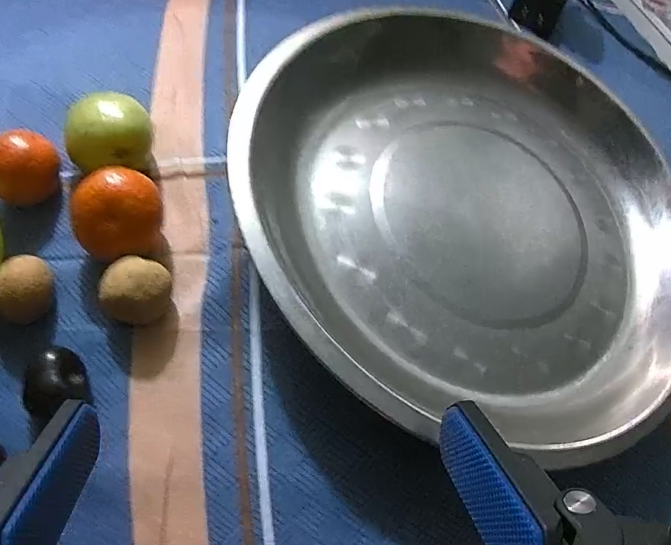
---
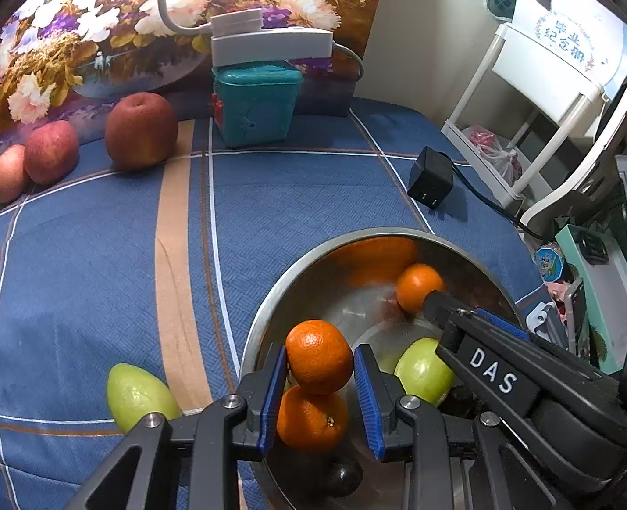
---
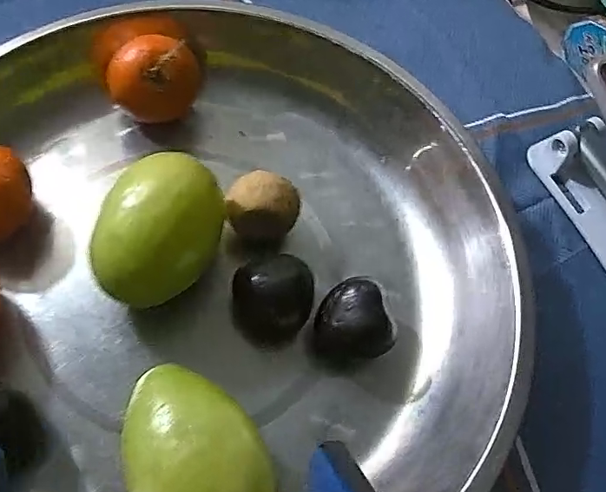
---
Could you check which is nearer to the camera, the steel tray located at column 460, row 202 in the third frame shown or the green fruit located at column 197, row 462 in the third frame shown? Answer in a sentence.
From the camera's viewpoint, the closer of the steel tray located at column 460, row 202 in the third frame shown and the green fruit located at column 197, row 462 in the third frame shown is the green fruit.
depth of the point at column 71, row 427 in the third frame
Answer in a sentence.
From the lens, the point at column 71, row 427 in the third frame is about 0.147 metres away.
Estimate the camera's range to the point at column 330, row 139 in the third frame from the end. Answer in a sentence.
The point at column 330, row 139 in the third frame from the end is at a depth of 0.214 metres.
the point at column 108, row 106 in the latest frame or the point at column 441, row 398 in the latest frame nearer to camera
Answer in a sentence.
Weighing the point at column 108, row 106 in the latest frame against the point at column 441, row 398 in the latest frame for camera distance, the nearer is the point at column 441, row 398 in the latest frame.
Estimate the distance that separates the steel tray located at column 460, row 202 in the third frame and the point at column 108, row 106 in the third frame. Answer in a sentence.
Between the steel tray located at column 460, row 202 in the third frame and the point at column 108, row 106 in the third frame, the distance is 0.145 metres.
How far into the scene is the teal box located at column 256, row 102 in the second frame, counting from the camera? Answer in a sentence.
The camera's distance to the teal box located at column 256, row 102 in the second frame comes out to 0.220 metres.
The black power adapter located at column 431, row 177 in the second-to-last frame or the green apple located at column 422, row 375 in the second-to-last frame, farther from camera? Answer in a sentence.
Of the black power adapter located at column 431, row 177 in the second-to-last frame and the green apple located at column 422, row 375 in the second-to-last frame, the one farther from the camera is the black power adapter.
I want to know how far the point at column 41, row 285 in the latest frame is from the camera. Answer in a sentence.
The camera sees the point at column 41, row 285 in the latest frame at a depth of 0.168 metres.
